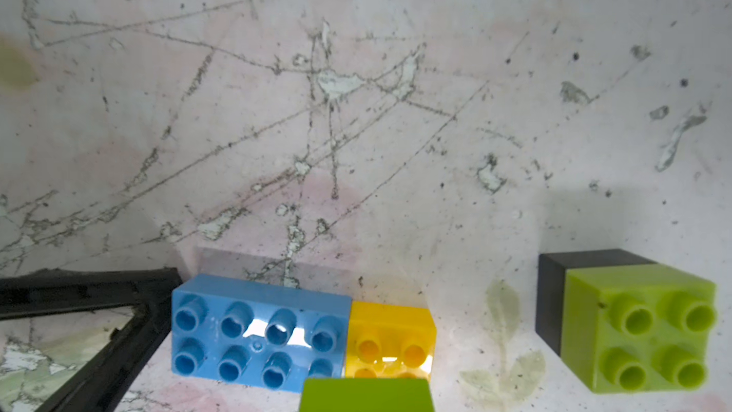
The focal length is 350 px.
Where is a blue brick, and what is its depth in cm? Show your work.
Location: (261, 335)
Endpoints: (172, 321), (345, 348)
Span in pixels = √((345 − 172)² + (348 − 321)²) = 175 px
True span ≈ 6.1 cm
Depth = focal length × true span / span in pixels = 350 × 6.1 / 175 = 12.2 cm
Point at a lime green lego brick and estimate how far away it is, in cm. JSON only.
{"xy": [637, 322], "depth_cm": 9.8}
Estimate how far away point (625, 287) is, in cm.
9.9
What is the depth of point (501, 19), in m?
0.119
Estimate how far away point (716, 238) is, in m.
0.132
